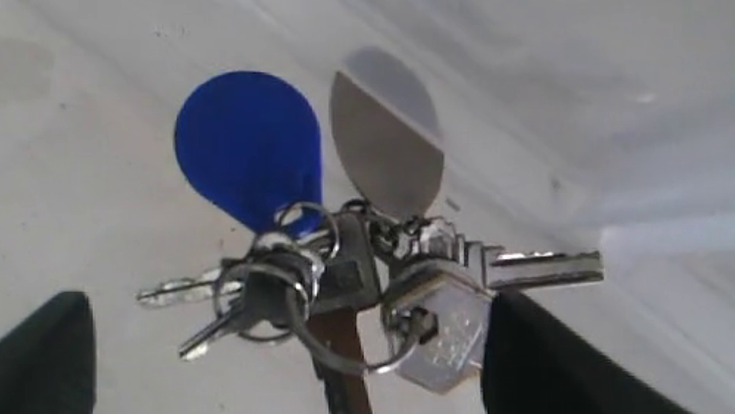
With respect to the gripper tips, the lateral displacement of the keys located at (335, 267) is 0.8 centimetres right.
